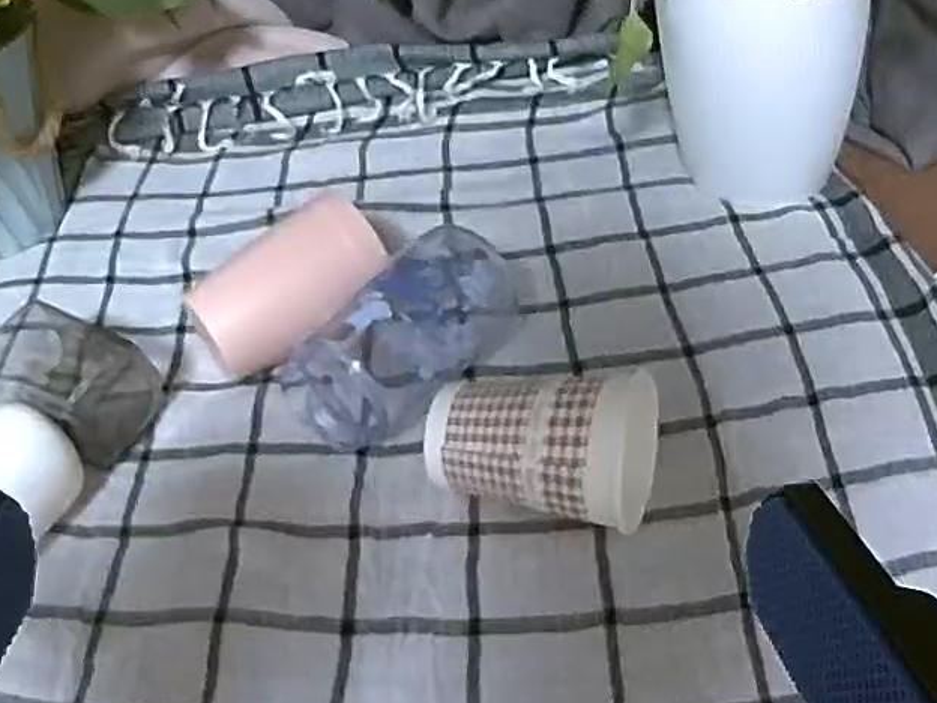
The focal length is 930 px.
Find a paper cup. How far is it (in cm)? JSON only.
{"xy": [571, 446], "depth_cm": 36.8}
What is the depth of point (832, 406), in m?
0.425
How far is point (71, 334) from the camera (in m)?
0.483
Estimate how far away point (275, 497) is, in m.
0.444
